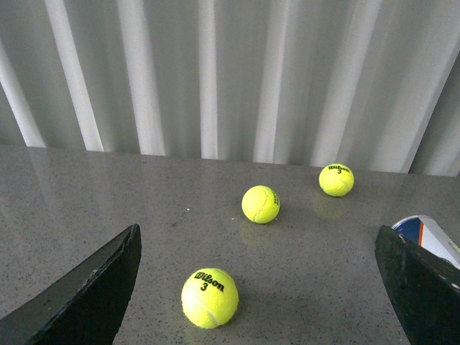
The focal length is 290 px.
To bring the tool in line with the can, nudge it right.
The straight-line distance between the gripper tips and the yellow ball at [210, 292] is 24.8cm.
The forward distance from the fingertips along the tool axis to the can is 19.7cm.
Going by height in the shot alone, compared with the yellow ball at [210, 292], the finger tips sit higher.
